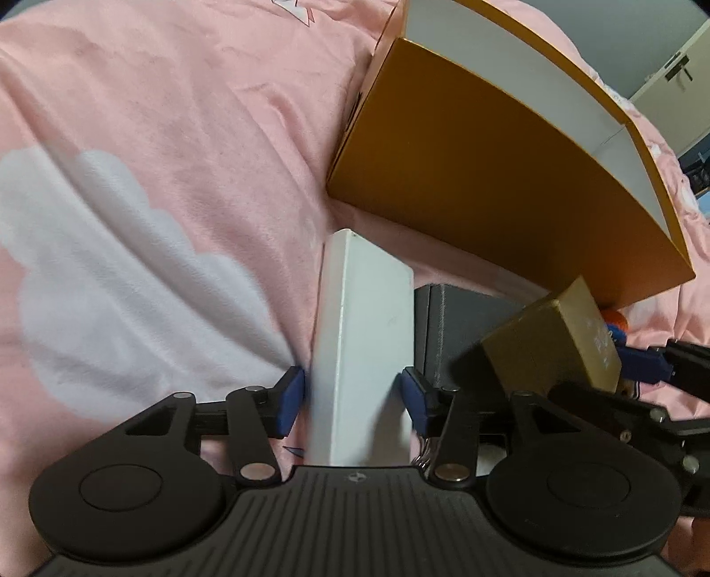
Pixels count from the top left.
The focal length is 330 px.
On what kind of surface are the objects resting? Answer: A patterned pink and white fabric.
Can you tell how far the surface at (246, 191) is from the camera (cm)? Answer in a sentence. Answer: The range from the camera to the surface at (246, 191) is 13.2cm.
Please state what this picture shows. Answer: The picture shows a black gripper positioned around a white box, with other boxes nearby on a pink and white cloth.
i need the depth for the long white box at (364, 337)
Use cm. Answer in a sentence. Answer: From the viewpoint of this photo, the long white box at (364, 337) is 14.6cm away.
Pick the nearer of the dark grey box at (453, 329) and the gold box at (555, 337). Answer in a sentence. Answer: Of the two, the dark grey box at (453, 329) and the gold box at (555, 337), the one nearest the camera is the gold box.
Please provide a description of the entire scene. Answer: A black gripper with two dark blue-tipped fingers is positioned on either side of a long white box. A dark grey box and a small gold box lie to its right, and a larger open box with a golden-brown exterior and a pale interior stands behind them. The items rest on rumpled pink fabric with white cloud-like shapes.
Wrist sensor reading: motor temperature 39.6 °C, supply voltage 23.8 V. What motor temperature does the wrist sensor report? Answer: 39.6 °C
